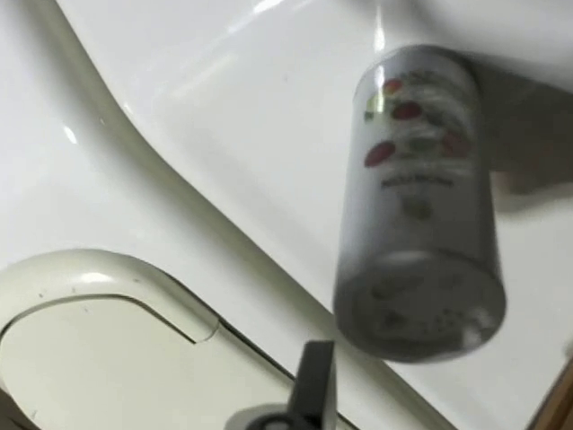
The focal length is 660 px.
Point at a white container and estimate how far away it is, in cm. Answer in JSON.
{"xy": [421, 208], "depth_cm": 15.4}
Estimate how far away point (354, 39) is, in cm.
21.5
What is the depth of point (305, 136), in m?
0.241
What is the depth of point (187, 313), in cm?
29.1
